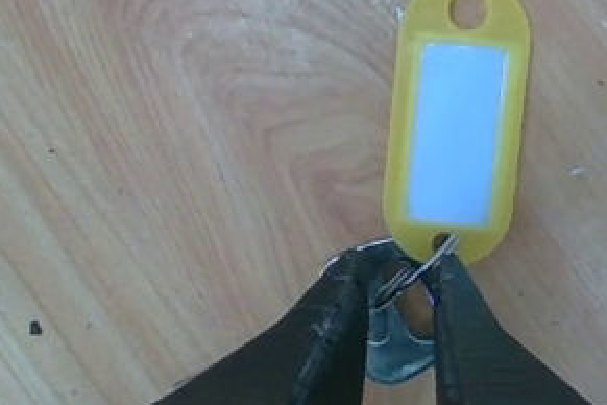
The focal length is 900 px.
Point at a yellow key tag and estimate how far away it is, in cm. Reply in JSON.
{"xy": [464, 28], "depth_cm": 15.0}
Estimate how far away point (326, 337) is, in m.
0.10
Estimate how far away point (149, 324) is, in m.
0.16
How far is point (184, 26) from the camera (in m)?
0.15
